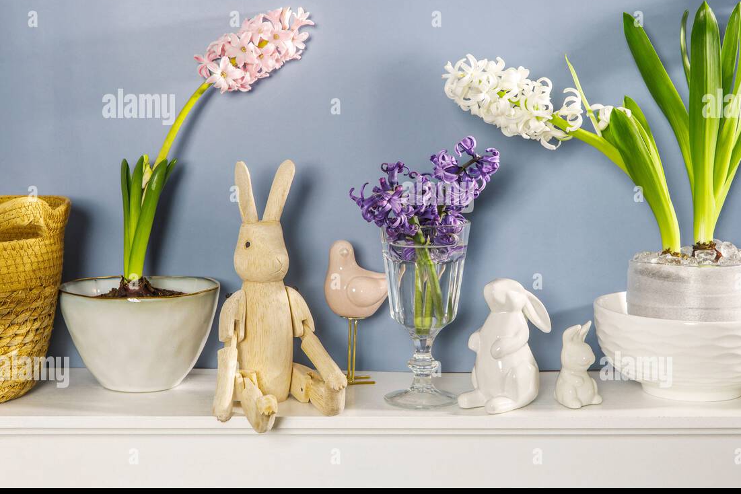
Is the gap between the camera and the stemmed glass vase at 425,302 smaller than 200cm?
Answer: Yes.
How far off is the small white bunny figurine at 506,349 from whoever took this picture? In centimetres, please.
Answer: 98.0cm.
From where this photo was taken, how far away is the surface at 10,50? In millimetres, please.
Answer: 1088mm.
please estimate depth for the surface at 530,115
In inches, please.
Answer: 39.5in.
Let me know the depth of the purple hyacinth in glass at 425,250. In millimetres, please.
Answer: 997mm.
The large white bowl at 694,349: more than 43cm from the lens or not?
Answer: Yes.
